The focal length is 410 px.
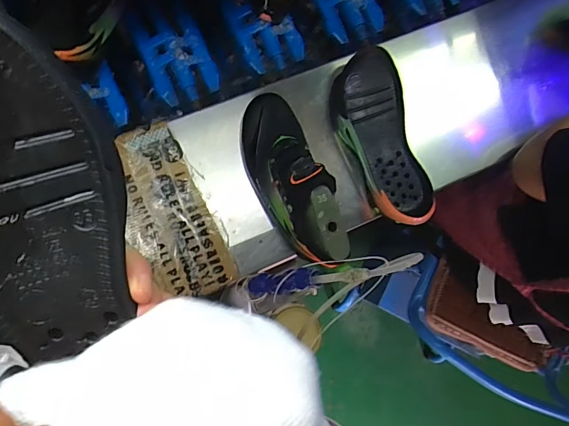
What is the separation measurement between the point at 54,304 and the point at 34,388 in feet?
0.232

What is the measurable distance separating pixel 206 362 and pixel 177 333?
1.8cm

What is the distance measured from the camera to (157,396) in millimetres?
166

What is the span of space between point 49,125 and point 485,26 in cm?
86.5

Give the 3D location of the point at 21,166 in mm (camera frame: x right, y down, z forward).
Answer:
(-116, -21, 181)

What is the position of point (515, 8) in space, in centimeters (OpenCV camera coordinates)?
(41.4, -36.7, 73.2)

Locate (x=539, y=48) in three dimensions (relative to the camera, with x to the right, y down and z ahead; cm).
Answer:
(43.3, -28.1, 69.7)

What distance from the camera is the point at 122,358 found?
0.546 feet

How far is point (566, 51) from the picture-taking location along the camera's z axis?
66.3 centimetres

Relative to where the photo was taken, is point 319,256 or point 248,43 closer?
point 319,256

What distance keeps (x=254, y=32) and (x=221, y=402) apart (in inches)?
22.28

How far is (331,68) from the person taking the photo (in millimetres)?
585

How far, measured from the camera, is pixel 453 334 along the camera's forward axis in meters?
0.858

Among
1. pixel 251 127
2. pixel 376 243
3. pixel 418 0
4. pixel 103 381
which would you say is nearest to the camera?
pixel 103 381

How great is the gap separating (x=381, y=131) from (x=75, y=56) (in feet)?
1.358

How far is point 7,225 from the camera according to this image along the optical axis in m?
0.192

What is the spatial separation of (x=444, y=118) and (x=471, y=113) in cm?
8.9

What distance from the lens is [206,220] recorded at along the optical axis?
1.815 feet

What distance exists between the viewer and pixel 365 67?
577mm

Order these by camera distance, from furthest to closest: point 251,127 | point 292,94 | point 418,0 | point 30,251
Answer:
1. point 418,0
2. point 292,94
3. point 251,127
4. point 30,251

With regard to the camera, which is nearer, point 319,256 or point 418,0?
point 319,256

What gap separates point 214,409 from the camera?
167 mm
